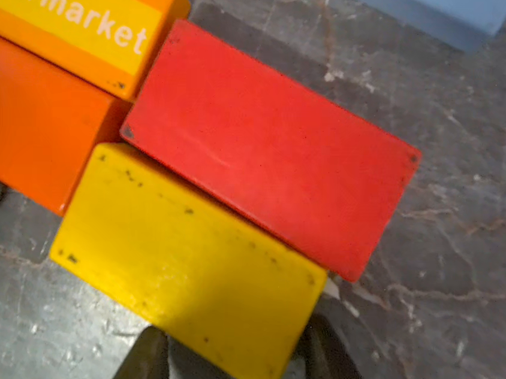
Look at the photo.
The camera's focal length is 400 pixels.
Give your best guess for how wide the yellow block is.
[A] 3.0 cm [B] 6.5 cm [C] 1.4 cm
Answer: A
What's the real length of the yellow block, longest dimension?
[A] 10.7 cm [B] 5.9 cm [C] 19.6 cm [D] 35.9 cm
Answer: B
